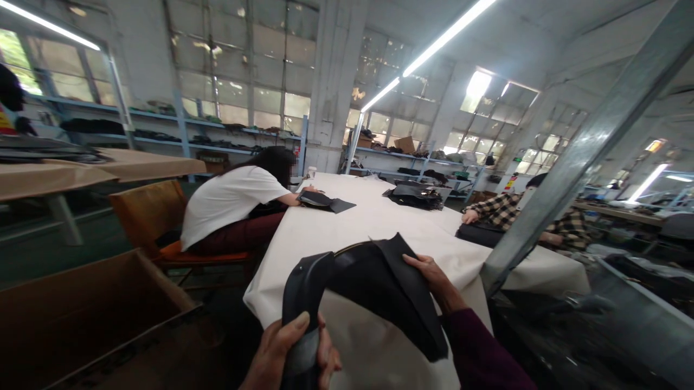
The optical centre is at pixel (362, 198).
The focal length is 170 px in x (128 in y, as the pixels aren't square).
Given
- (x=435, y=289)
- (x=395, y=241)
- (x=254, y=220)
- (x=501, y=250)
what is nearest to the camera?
(x=435, y=289)

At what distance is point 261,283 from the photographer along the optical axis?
39.4 centimetres

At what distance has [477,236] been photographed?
2.591ft

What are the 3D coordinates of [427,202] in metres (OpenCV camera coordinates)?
(0.491, 0.043, 1.273)

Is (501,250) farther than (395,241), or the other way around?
(501,250)

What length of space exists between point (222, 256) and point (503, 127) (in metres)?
7.280

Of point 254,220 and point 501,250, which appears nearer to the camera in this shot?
point 501,250

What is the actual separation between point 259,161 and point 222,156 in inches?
180.07

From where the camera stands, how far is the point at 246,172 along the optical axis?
83.4 centimetres

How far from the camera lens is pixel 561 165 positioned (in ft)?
1.245

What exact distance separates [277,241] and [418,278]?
0.463 metres

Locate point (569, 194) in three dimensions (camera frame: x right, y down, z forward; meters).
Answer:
(0.461, -0.011, 0.373)

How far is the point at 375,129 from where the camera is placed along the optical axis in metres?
4.069

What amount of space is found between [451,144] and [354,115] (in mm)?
3059

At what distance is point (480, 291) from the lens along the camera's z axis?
1.588ft

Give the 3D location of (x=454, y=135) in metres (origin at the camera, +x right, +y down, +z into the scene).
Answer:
(2.636, -2.387, 4.796)

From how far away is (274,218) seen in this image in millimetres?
904

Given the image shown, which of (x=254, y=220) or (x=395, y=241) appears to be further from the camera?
(x=254, y=220)

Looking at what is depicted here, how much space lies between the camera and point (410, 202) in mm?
1273

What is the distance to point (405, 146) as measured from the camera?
3807mm

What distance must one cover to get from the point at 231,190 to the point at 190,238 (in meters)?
0.358

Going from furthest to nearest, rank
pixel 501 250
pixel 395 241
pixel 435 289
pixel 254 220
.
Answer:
pixel 254 220, pixel 501 250, pixel 395 241, pixel 435 289

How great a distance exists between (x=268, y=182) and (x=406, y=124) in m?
4.662
